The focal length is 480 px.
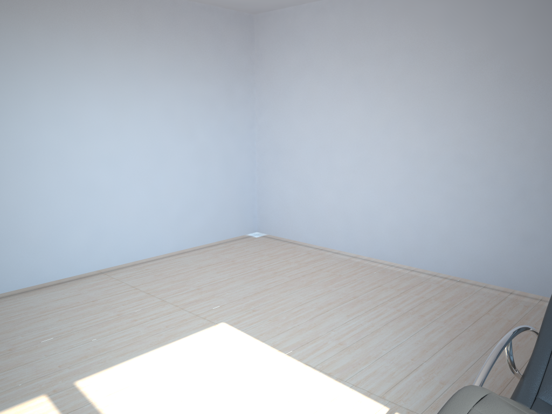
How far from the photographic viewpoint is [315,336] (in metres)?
3.59

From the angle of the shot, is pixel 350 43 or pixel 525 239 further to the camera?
pixel 350 43

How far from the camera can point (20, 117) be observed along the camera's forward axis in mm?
4317

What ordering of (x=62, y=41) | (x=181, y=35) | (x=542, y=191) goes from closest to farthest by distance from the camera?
(x=542, y=191)
(x=62, y=41)
(x=181, y=35)

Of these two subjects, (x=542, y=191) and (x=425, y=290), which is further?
(x=425, y=290)

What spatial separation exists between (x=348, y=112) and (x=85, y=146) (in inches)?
112

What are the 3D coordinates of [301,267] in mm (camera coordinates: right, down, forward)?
(282, 662, 5267)

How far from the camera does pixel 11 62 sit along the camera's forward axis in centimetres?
421

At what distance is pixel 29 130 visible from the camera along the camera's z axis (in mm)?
4385

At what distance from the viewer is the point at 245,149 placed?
6371 mm

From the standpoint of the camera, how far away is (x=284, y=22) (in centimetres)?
588

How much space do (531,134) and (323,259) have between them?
2505 millimetres

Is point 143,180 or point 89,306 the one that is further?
point 143,180

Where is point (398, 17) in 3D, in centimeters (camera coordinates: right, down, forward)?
(124, -192, 485)

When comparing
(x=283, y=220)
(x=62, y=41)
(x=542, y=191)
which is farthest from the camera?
(x=283, y=220)

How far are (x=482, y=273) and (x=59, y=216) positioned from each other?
4.15m

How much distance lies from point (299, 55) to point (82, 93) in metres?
2.54

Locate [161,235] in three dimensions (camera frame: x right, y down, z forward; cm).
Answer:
(-133, 33, 557)

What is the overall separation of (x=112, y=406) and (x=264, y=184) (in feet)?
13.5

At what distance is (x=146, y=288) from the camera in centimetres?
463

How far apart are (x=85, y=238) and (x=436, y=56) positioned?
395cm

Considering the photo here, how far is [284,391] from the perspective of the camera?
2870 mm

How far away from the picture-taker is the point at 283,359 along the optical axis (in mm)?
3249
